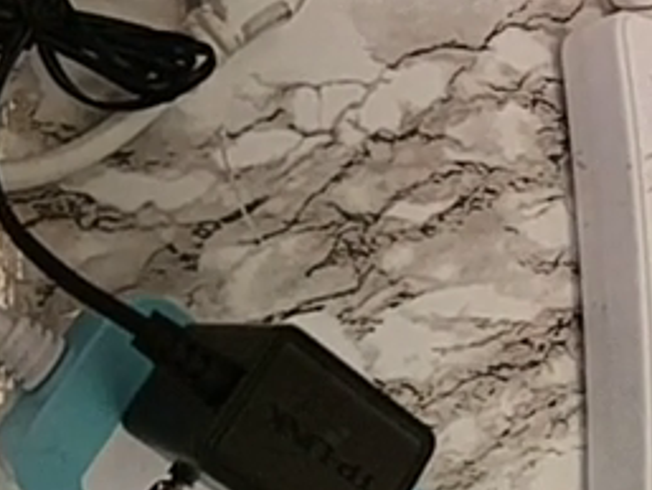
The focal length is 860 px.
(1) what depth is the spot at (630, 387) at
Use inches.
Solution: It's 9.2 in away.
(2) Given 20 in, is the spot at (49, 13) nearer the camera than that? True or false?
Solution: True
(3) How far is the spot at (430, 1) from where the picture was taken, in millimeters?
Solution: The spot at (430, 1) sits about 243 mm away.
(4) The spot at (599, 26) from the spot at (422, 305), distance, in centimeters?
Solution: I get 10.1 cm.
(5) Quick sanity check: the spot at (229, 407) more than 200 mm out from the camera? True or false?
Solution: False
